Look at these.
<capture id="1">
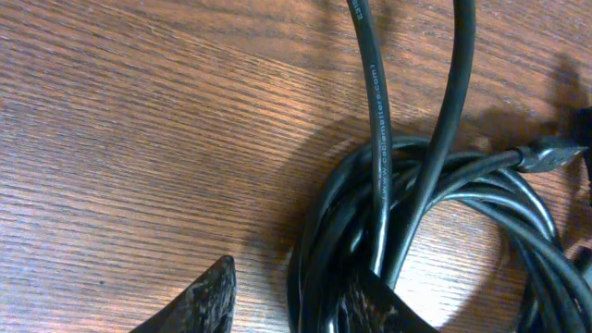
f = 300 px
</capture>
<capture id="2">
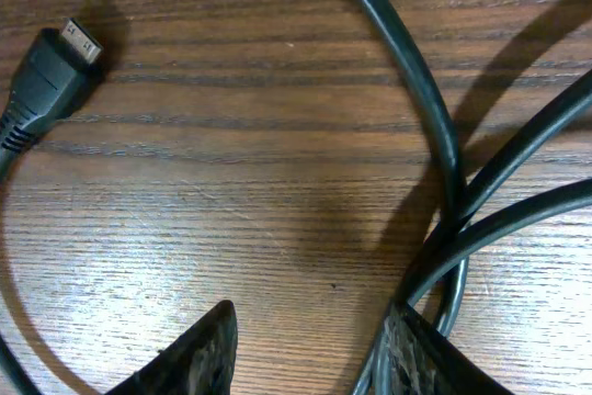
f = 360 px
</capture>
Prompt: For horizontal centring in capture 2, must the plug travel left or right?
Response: Right

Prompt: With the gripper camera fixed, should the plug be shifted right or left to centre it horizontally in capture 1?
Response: Left

